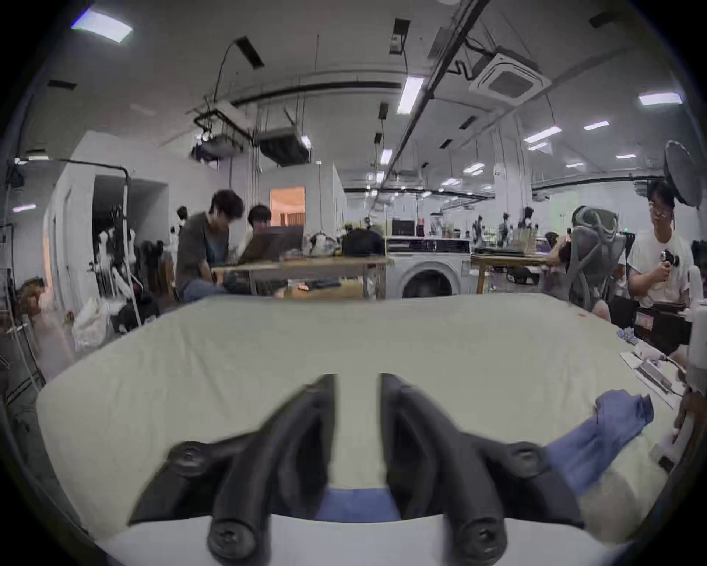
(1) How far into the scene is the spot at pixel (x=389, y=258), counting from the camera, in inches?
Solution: 46.0 inches
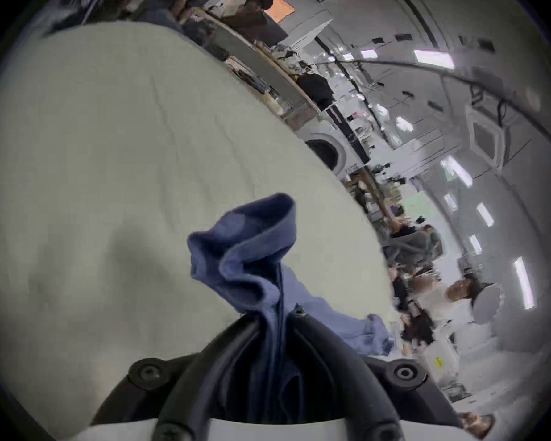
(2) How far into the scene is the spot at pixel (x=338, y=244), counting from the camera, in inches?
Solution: 21.7 inches
